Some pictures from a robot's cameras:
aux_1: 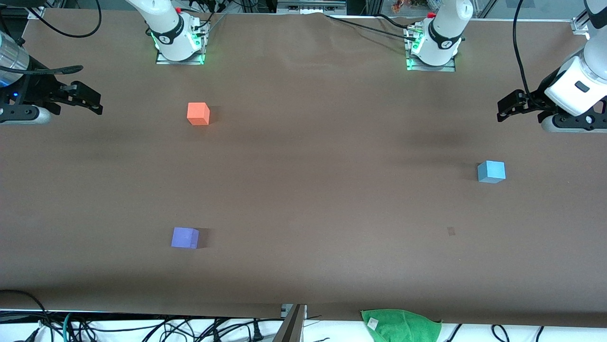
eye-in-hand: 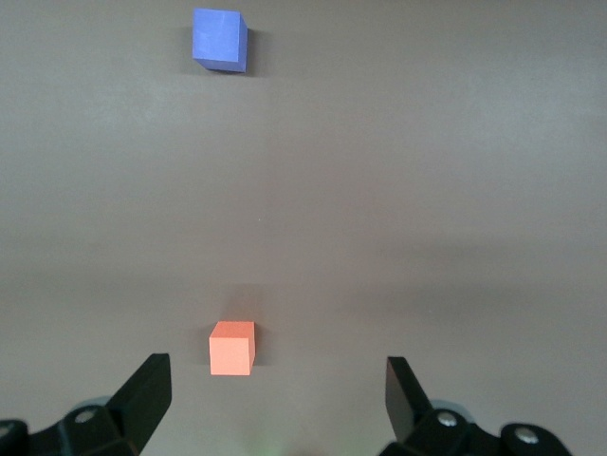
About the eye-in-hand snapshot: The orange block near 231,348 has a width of 69 millimetres.
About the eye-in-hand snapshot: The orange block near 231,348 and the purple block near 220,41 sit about 430 millimetres from each other.
